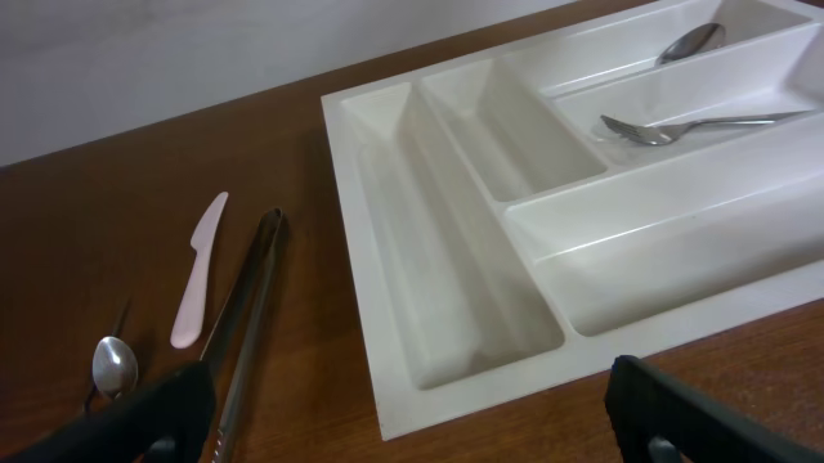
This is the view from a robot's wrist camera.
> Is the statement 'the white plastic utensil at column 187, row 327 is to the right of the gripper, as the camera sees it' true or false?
false
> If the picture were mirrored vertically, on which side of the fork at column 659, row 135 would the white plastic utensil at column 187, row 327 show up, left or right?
left
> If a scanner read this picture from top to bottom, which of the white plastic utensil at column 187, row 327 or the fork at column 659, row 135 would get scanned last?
the white plastic utensil
